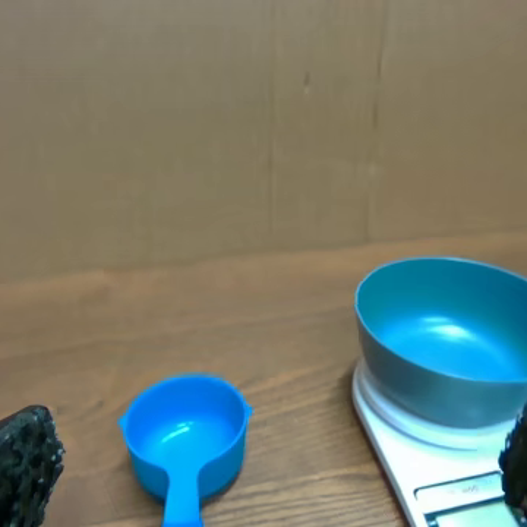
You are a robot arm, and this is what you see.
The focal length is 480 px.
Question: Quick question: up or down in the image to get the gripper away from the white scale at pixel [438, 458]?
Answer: up

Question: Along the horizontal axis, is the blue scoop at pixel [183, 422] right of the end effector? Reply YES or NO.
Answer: NO

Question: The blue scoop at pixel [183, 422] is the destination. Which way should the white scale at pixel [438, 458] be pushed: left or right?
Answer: left

